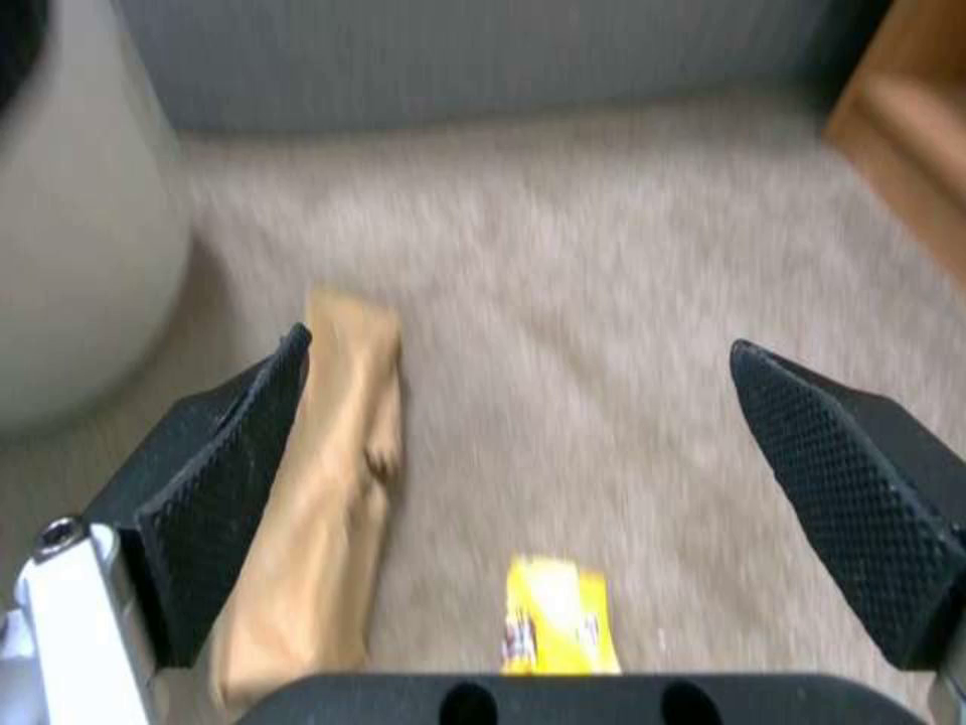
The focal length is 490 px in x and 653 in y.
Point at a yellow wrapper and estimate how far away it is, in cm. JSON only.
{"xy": [557, 615], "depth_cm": 25.8}
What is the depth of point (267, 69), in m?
0.423
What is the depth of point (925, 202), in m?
0.511
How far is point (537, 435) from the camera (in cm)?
33.4
